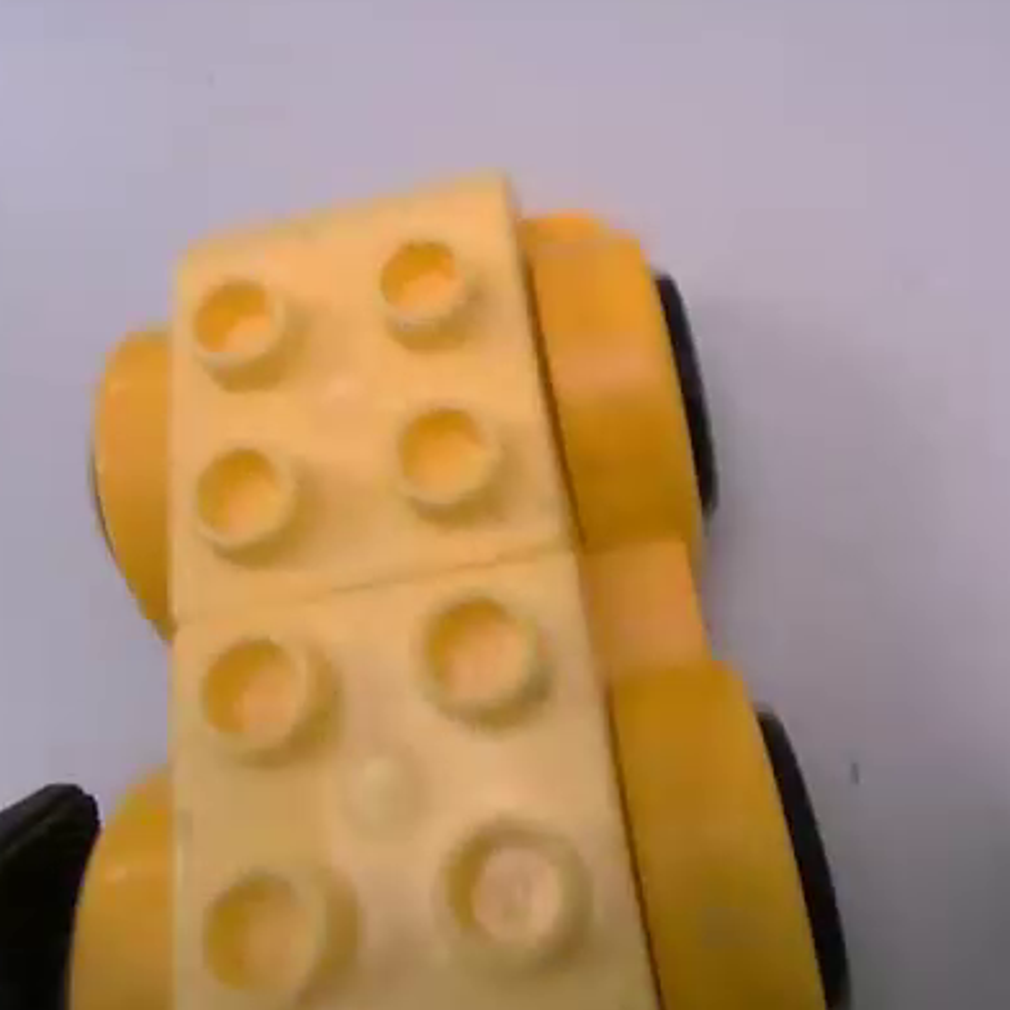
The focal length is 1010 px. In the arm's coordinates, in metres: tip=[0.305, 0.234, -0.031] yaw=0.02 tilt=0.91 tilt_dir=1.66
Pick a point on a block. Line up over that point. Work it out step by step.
Block: at (409, 885)
Spot straight below the gripper: (588, 836)
Gap right in the image ≈ -0.009 m
Gap up in the image ≈ -0.006 m
Image right, in the arm's axes = (cos(yaw), sin(yaw)) = (cos(0.02), sin(0.02)) = (1.000, 0.020)
Image up, in the arm's axes = (-sin(yaw), cos(yaw)) = (-0.020, 1.000)
Move = gap right × image right + gap up × image up = -0.009 × (1.000, 0.020) + (-0.006) × (-0.020, 1.000) = (-0.009, -0.006) m
Goal = tip + move = (0.305, 0.234) + (-0.009, -0.006) = (0.296, 0.228) m
Length of the move = √((-0.009)² + (-0.006)²) = 0.011 m
Lined up before moving (within 0.02 m)? 0.011 < 0.02, so yes
